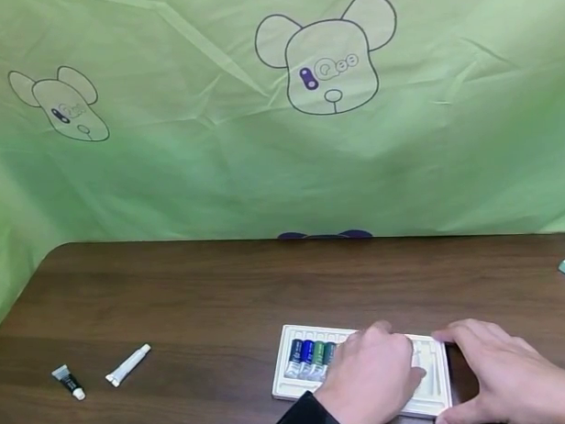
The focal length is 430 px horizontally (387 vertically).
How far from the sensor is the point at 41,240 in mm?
672

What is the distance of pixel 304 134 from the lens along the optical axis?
1.558 ft

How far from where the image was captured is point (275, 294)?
586 millimetres

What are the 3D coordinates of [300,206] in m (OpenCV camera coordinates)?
(0.023, -0.008, 0.583)

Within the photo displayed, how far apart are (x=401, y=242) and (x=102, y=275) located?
465 mm

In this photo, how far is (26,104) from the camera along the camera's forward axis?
0.505 metres

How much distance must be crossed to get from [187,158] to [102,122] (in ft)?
0.371

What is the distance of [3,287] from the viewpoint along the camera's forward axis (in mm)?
593

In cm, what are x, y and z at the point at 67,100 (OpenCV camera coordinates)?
(-25.8, -15.0, 49.3)

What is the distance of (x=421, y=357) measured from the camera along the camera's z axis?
0.488m

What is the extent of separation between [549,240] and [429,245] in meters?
0.148

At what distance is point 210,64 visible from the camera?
0.420m

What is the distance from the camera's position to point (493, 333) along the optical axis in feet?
1.459

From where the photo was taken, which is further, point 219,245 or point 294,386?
point 219,245

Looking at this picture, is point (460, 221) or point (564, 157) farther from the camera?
point (460, 221)

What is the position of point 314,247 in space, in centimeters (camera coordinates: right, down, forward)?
(4.7, 6.0, 65.1)

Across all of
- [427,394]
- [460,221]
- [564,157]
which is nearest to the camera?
[427,394]

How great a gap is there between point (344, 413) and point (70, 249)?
1.863 ft

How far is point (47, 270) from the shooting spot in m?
0.676

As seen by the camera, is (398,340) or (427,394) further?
(427,394)

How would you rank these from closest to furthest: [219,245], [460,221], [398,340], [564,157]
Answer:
1. [398,340]
2. [564,157]
3. [460,221]
4. [219,245]

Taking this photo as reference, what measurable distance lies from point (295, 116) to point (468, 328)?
30.5 centimetres

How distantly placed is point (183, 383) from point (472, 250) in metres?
0.429
